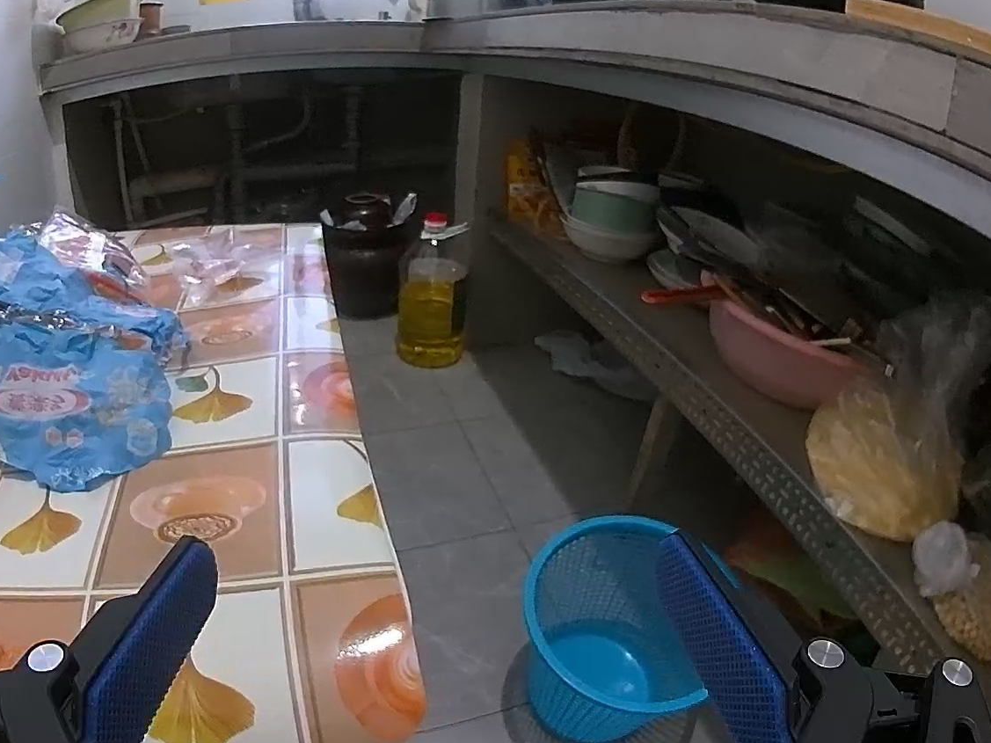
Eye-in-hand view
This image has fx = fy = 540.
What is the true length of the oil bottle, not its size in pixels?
It measures roughly 359 mm.
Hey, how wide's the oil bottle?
The oil bottle: about 149 mm.
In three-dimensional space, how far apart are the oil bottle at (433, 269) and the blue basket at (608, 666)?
Somewhere around 878 mm.
